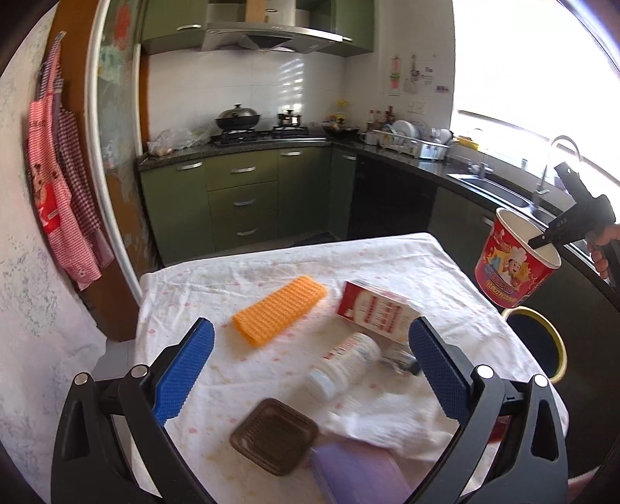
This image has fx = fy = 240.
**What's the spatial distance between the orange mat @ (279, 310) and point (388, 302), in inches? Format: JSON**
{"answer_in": 5.8}

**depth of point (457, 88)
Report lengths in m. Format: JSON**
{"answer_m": 1.035}

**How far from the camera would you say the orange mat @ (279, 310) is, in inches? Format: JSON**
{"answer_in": 12.7}

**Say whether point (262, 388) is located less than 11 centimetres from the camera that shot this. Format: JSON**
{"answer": false}

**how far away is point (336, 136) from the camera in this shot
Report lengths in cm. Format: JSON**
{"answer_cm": 165.7}

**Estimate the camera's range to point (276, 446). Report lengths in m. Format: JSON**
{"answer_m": 0.186}

